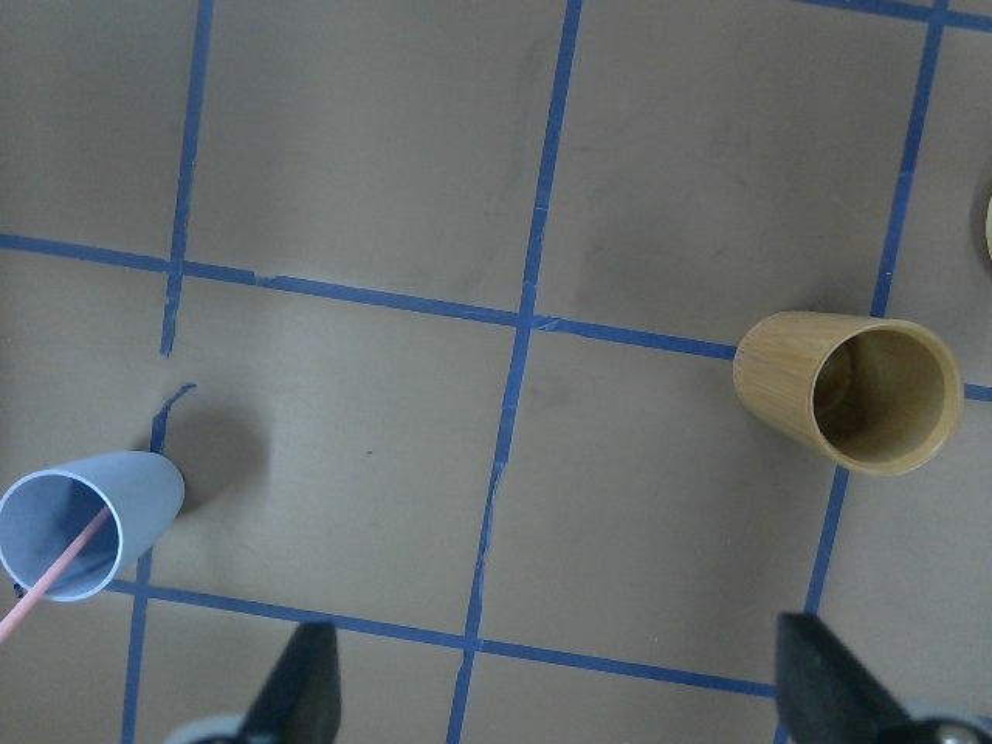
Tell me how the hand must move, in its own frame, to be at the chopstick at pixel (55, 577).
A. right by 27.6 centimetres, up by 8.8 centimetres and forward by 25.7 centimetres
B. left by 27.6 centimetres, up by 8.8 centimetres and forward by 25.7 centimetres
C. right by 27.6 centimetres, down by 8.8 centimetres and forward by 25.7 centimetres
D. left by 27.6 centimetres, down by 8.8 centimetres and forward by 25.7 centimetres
D.

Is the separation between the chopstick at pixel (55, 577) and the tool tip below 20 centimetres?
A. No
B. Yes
A.

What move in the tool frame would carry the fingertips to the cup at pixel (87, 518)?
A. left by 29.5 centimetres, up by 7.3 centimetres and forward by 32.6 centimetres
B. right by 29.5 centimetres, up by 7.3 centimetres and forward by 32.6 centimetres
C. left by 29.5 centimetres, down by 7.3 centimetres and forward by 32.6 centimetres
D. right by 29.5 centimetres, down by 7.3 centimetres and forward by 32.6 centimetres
C.

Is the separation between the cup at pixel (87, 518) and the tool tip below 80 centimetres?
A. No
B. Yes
B.

